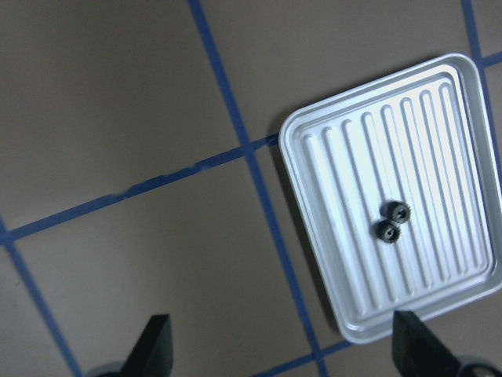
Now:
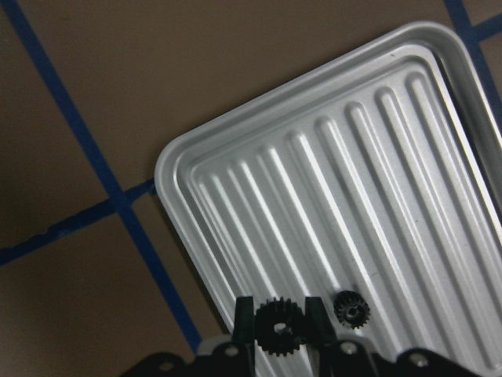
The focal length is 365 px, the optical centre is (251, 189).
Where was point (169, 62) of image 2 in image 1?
[295, 58]
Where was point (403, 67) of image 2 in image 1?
[438, 78]
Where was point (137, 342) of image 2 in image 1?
[244, 245]
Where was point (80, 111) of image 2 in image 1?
[230, 85]
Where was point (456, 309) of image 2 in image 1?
[446, 233]
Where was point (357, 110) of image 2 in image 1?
[407, 102]
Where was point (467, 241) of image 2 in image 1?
[458, 191]
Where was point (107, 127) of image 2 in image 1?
[247, 97]
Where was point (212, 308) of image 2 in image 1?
[298, 224]
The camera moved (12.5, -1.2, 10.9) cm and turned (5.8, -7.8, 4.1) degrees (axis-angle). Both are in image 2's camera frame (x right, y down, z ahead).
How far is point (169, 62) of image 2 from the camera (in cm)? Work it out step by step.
Same point in image 1: (295, 58)
Lens distortion: small
With the camera's turn undone = (295, 58) rotated by (-5.8, 7.8, -4.1) degrees = (336, 91)
Shift in x = 336 − 169 = 167 px
Pixels from centre = 336 − 251 = 85 px
Depth = (focal length × move right − pixels from centre × move ahead) ÷ shift = (365 × 12.5 − 85 × 10.9) ÷ 167 = (4562.5 − 926.5) ÷ 167 = 3636 ÷ 167 = 21.8 cm
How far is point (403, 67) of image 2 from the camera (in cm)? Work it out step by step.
Same point in image 1: (438, 78)
Lens distortion: small
With the camera's turn undone = (438, 78) rotated by (-5.8, 7.8, -4.1) degrees = (491, 95)
Shift in x = 491 − 403 = 88 px
Pixels from centre = 491 − 251 = 240 px
Depth = (focal length × move right − pixels from centre × move ahead) ÷ shift = (365 × 12.5 − 240 × 10.9) ÷ 88 = (4562.5 − 2616) ÷ 88 = 1946.5 ÷ 88 = 22.1 cm
